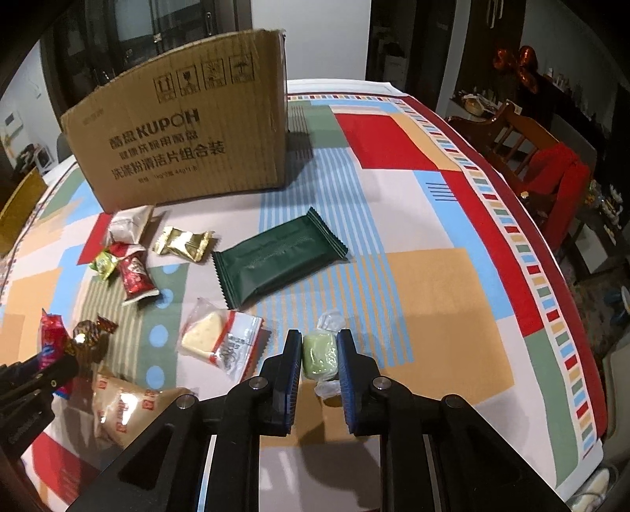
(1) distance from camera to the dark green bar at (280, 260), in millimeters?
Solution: 171 millimeters.
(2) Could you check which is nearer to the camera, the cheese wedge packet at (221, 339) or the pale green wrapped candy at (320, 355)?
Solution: The pale green wrapped candy.
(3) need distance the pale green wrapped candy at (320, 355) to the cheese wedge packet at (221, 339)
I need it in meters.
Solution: 0.068 meters.
